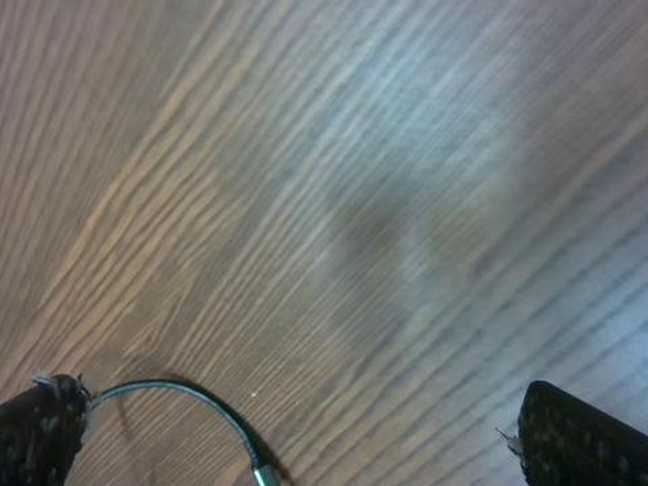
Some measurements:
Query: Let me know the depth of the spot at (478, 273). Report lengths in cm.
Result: Close to 19 centimeters.
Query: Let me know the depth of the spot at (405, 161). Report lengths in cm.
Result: Close to 19 centimeters.
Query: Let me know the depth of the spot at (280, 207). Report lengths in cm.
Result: Close to 21 centimeters.
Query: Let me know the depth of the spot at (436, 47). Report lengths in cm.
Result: Close to 18 centimeters.
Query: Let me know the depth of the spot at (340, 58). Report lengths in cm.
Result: Close to 19 centimeters.
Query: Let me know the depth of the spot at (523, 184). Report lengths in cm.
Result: Close to 18 centimeters.
